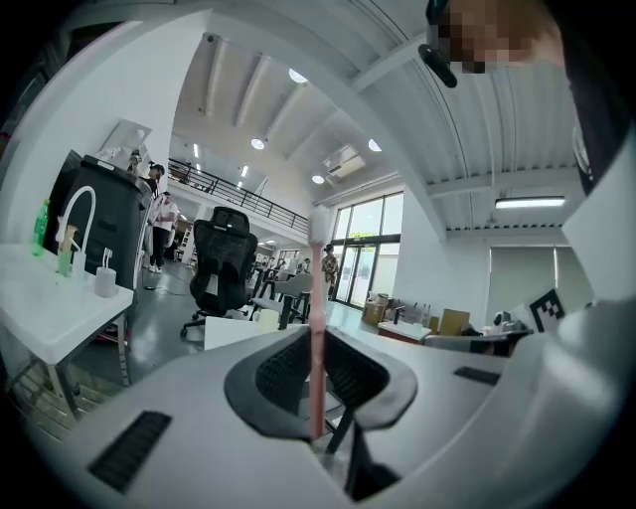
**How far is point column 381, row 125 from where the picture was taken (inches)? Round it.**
It's about 45 in away.

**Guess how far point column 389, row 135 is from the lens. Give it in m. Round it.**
The depth is 1.23 m.

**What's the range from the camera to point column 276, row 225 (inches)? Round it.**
Somewhere near 246 in.

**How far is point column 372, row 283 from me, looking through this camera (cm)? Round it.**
The depth is 476 cm.

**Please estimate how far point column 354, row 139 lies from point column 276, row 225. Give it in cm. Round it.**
I'd say 445 cm.

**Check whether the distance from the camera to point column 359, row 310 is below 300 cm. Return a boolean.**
False

